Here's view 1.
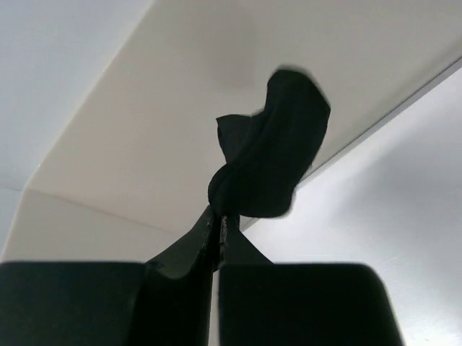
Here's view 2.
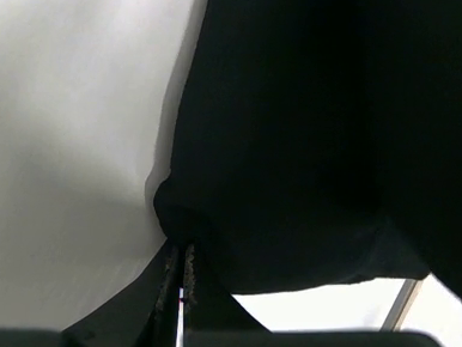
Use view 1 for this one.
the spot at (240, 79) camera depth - 0.51 meters
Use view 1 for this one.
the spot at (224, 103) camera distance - 0.54 meters
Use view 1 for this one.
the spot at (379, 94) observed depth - 0.65 meters
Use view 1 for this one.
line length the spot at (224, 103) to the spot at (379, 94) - 0.37 meters
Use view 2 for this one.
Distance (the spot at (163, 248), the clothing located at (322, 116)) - 0.08 meters
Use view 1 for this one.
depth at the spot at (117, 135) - 0.52 meters
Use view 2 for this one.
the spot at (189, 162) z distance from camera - 0.14 meters
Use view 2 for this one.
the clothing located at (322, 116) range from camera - 0.17 meters
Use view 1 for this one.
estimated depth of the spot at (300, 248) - 0.70 meters
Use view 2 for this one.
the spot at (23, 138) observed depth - 0.10 meters
